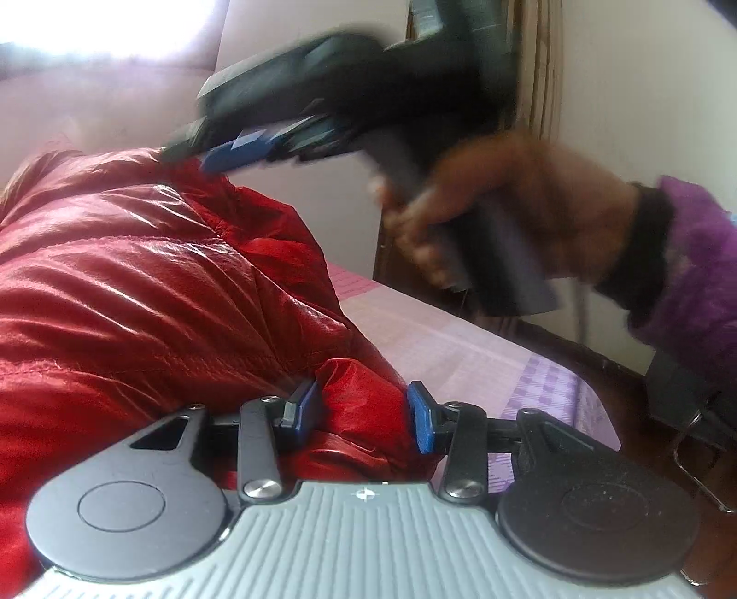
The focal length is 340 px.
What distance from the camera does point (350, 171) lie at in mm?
779

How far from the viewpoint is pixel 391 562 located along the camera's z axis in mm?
44

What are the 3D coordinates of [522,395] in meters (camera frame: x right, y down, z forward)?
(0.172, 0.090, 0.342)

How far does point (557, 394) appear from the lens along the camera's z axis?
350 mm

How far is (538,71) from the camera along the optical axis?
97.0 cm

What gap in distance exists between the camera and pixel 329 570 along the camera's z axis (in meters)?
0.042

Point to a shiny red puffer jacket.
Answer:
[161,285]

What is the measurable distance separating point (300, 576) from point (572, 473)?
59 millimetres

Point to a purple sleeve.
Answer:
(691, 276)

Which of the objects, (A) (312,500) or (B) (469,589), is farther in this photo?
(A) (312,500)

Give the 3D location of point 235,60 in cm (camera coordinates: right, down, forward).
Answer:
(-24.0, -46.7, 47.2)

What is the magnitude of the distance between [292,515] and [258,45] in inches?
28.44

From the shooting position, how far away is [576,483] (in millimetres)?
56

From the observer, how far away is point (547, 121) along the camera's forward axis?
1.111m

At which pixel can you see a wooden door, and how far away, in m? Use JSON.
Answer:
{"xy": [535, 69], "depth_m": 0.959}

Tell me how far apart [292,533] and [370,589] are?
0.057ft

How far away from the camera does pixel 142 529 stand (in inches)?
1.66

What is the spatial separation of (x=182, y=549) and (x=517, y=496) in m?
0.062
